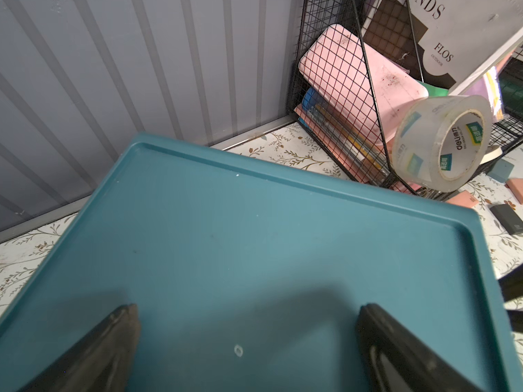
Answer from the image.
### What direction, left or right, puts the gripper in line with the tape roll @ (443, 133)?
Right

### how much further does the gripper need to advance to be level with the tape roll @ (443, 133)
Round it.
~8 inches

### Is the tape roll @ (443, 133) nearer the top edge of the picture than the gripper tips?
Yes

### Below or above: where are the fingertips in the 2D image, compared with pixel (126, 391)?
Above

